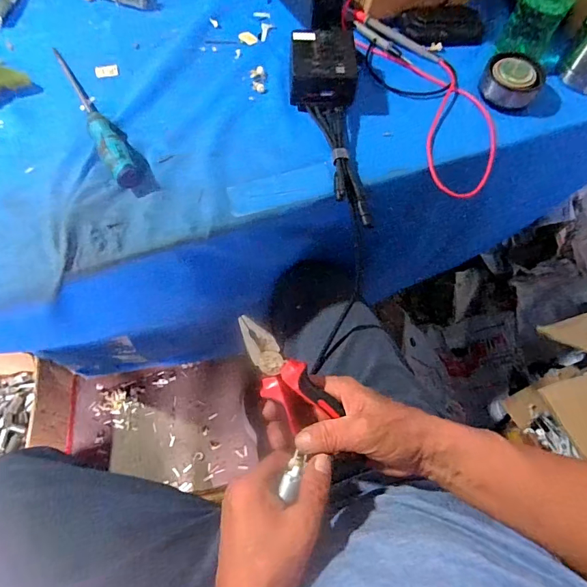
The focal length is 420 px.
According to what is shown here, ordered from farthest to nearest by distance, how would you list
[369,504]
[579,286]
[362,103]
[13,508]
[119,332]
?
[579,286] → [119,332] → [362,103] → [13,508] → [369,504]

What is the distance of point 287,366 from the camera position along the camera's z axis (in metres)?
0.348

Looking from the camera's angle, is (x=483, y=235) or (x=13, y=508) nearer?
(x=13, y=508)

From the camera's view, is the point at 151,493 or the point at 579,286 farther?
the point at 579,286

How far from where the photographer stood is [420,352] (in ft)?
3.082

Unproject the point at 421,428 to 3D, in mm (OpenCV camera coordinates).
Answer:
(103, 109, 336)

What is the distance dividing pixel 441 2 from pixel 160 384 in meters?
0.901

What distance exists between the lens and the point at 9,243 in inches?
16.44

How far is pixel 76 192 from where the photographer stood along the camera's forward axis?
1.425 feet

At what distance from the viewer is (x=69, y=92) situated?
1.614ft

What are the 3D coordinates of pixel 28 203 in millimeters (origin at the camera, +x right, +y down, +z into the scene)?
(-278, -95, 437)

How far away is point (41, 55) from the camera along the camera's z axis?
1.694 feet

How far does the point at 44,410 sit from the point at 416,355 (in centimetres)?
77.1

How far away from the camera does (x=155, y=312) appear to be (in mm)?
570

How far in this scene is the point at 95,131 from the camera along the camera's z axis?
17.50 inches

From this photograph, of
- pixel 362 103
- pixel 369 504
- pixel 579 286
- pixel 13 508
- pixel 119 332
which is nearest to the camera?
pixel 369 504

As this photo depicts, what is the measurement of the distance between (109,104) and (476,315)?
2.807ft

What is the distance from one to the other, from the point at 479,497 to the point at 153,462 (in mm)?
776

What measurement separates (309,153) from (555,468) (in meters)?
0.376

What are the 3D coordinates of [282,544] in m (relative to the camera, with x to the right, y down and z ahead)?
(-0.007, 0.174, 0.289)

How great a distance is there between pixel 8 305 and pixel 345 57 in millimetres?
437

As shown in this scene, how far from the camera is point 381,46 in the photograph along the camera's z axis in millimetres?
534

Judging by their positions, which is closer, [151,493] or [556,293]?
[151,493]
